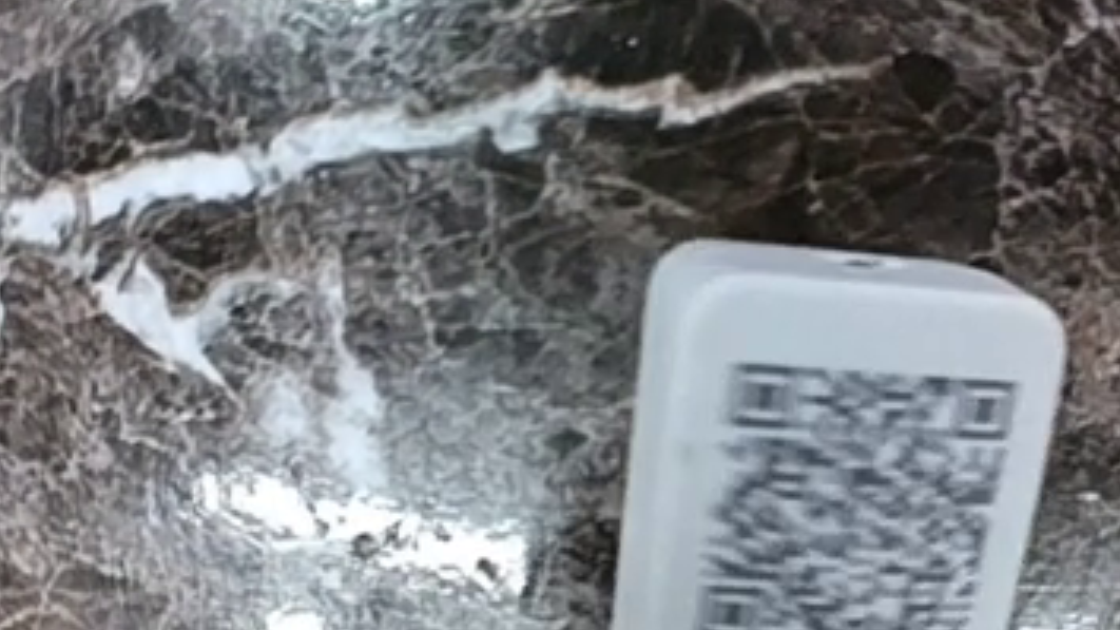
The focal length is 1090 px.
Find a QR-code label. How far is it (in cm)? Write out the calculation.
Location: (862, 473)
Edge pixels: (711, 514), (986, 534)
Apparent size = sqrt((986 - 711)^2 + (534 - 514)^2) = 276 px
Physical size: about 2.5 cm
Distance from the camera = focal length * physical size / apparent size = 1090 * 2.5 / 276 = 9.9 cm
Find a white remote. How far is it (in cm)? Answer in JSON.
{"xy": [840, 409], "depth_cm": 9.1}
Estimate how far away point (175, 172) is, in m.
0.117
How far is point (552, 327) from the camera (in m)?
0.115
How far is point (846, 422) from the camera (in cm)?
9.1
